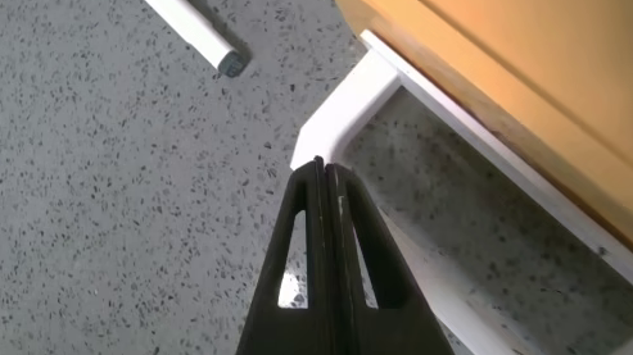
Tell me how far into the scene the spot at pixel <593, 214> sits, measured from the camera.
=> 121 mm
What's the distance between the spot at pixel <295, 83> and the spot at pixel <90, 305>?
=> 178 mm
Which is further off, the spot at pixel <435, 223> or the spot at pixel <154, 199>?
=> the spot at pixel <154, 199>
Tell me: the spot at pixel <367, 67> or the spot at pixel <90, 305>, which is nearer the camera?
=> the spot at pixel <367, 67>
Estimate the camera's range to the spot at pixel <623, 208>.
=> 102 mm
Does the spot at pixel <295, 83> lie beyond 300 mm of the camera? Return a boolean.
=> false
